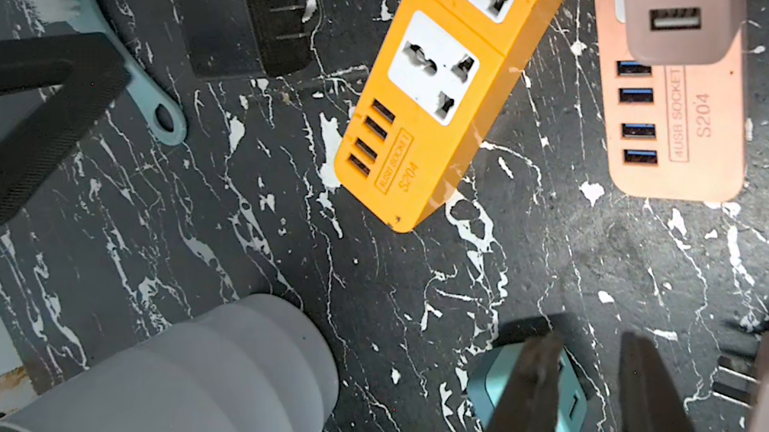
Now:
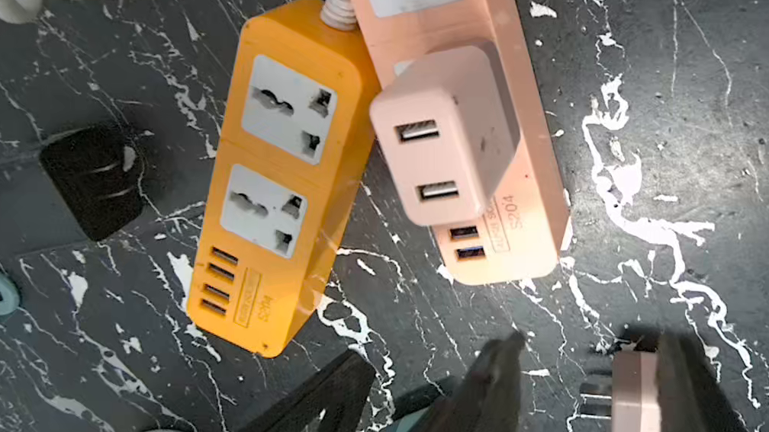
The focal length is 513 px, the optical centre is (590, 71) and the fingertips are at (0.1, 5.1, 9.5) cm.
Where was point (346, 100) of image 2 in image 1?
out of view
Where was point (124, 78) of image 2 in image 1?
out of view
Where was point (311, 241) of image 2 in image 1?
[471, 112]
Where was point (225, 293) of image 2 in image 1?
[373, 152]
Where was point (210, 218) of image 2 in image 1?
[379, 68]
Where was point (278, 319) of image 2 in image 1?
[417, 191]
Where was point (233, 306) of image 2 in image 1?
[378, 168]
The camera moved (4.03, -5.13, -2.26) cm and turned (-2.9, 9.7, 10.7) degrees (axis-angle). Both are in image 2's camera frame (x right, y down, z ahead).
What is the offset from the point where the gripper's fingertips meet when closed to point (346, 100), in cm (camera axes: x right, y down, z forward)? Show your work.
Same point in image 1: out of view, so can't triangulate
Depth by eye ≈ 19.3 cm
Right of the camera = (x - centre x) · depth / focal length = (346 - 590) · 19.3 / 513 = -9.2 cm
Down from the camera = (y - centre y) · depth / focal length = (100 - 71) · 19.3 / 513 = 1.1 cm
From the fingertips = (right, down, depth) - fingertips = (-9.2, 1.1, 19.3) - (0.1, 5.1, 9.5) = (-9.3, -4.0, 9.8) cm
Would the fingertips close on that exact spot? no
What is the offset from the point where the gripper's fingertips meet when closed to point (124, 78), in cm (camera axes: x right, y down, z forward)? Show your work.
Same point in image 1: out of view, so can't triangulate
Depth by eye ≈ 23.8 cm
Right of the camera = (x - centre x) · depth / focal length = (124 - 590) · 23.8 / 513 = -21.6 cm
Down from the camera = (y - centre y) · depth / focal length = (78 - 71) · 23.8 / 513 = 0.3 cm
From the fingertips = (right, down, depth) - fingertips = (-21.6, 0.3, 23.8) - (0.1, 5.1, 9.5) = (-21.7, -4.8, 14.3) cm
Would the fingertips close on that exact spot? no
